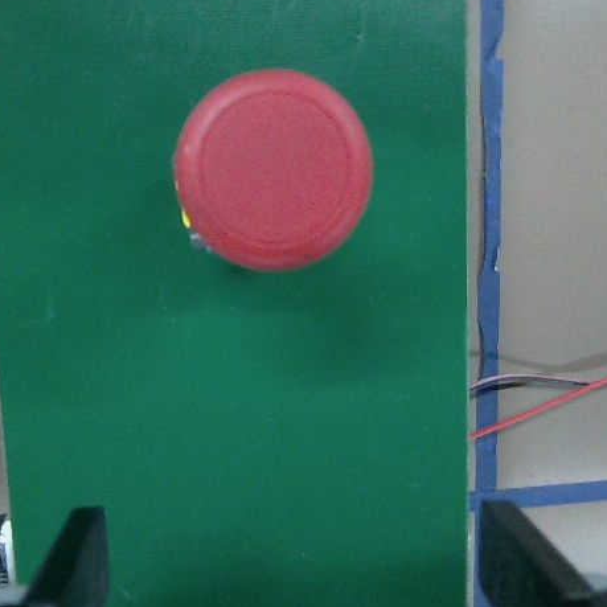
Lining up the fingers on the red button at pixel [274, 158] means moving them 0.2 inches left and 3.6 inches up.
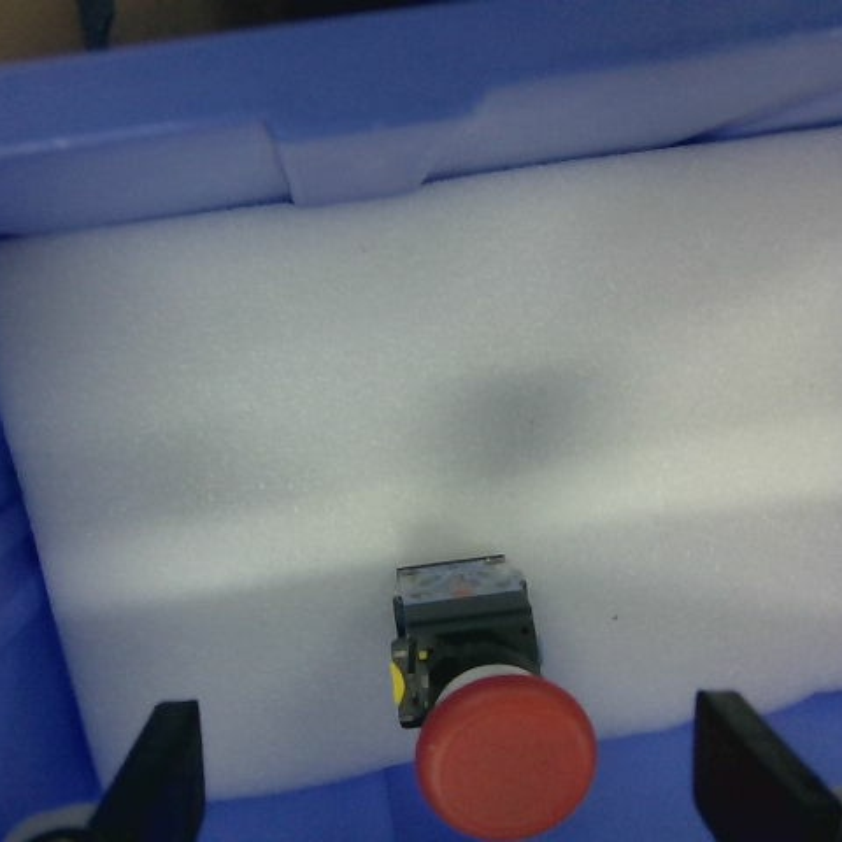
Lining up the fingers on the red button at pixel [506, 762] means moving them 0.5 inches right and 0.6 inches down.
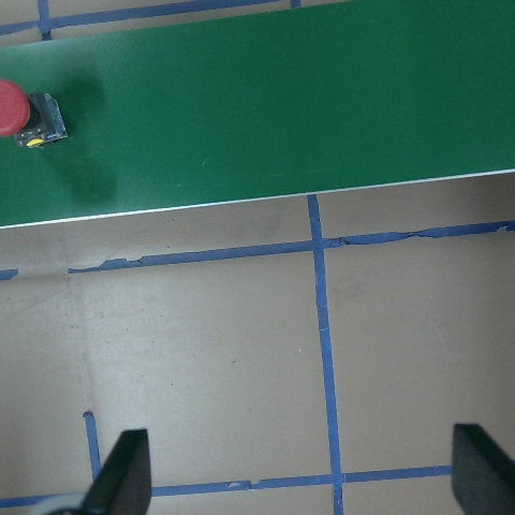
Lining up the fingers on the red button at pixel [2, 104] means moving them 7.9 inches left and 5.7 inches up.
